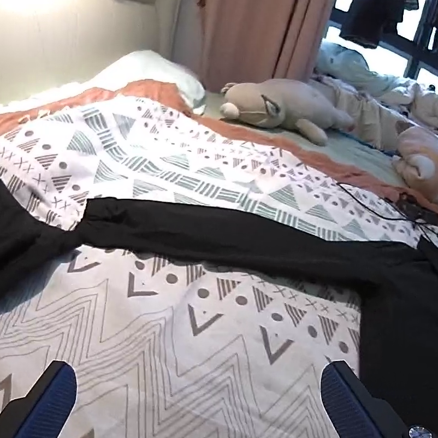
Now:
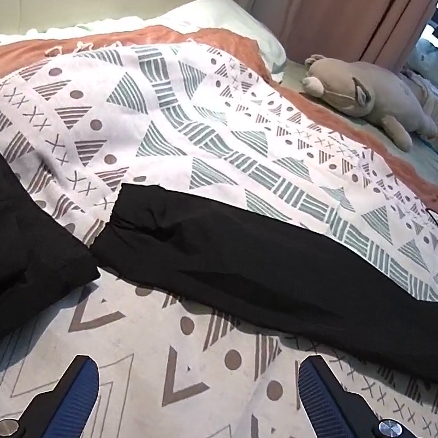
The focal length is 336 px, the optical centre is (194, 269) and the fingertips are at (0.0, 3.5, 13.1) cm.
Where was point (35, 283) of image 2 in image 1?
[44, 245]
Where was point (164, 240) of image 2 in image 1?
[119, 222]
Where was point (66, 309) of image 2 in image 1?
[64, 263]
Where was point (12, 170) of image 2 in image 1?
[14, 198]
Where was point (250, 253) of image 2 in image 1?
[177, 222]
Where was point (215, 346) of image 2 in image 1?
[159, 273]
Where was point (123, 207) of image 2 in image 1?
[90, 209]
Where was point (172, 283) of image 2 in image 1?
[127, 242]
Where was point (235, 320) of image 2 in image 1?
[170, 259]
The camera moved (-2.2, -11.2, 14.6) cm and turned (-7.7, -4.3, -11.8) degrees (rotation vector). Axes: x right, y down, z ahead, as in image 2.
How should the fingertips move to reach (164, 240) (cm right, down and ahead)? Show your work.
In image 1: (119, 222)
Lens distortion: small
Without the rotation = (119, 222) rotated by (7.7, 4.3, 11.8) degrees = (159, 164)
Parallax in y = 164 - 240 = -76 px
Pixels from centre = 164 - 269 = -105 px
Depth = (focal length * move down - pixels from centre * move ahead) / parallax = (336 * (-11.2) - (-105) * 14.6) / (-76) = (-3763.2 - (-1533)) / (-76) = -2230.2 / (-76) = 29.3 cm
Right of the camera = (x - centre x) * depth / focal length = (164 - 194) * 29.3 / 336 = -2.6 cm
Down from the camera = (y - centre y) * depth / focal length = (240 - 269) * 29.3 / 336 = -2.5 cm
From the fingertips = (right, down, depth) - fingertips = (-2.6, -2.5, 29.3) - (0.0, 3.5, 13.1) = (-2.6, -6.0, 16.2) cm
Is that point where the fingertips would close? no
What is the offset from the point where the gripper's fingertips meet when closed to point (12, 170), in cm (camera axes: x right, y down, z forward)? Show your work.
In image 1: (14, 198)
Lens distortion: too large to triangulate
Estimated depth ~ 27.8 cm
Right of the camera ~ -17.4 cm
Down from the camera ~ -9.6 cm
From the fingertips = (right, down, depth) - fingertips = (-17.4, -9.6, 27.8) - (0.0, 3.5, 13.1) = (-17.4, -13.1, 14.7) cm
Is that point where the fingertips would close? no
